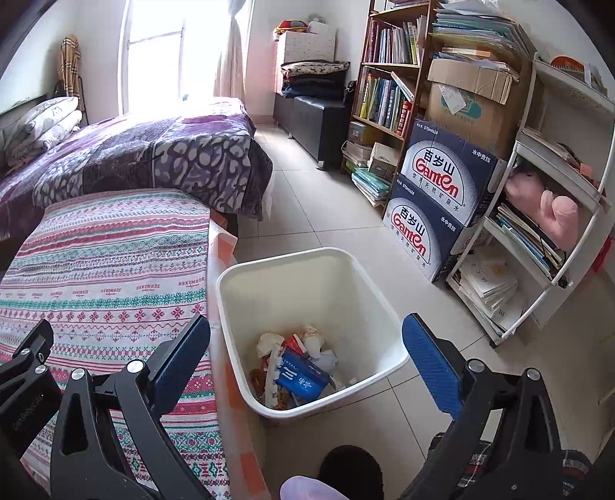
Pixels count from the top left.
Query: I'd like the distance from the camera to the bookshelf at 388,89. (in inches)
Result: 32.9 in
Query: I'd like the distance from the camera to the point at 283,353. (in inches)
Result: 16.1 in
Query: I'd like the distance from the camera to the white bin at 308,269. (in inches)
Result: 15.2 in
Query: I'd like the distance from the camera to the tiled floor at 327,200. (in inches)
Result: 41.6 in
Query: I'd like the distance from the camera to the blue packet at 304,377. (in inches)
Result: 15.5 in
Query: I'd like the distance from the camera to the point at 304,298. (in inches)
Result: 16.9 in
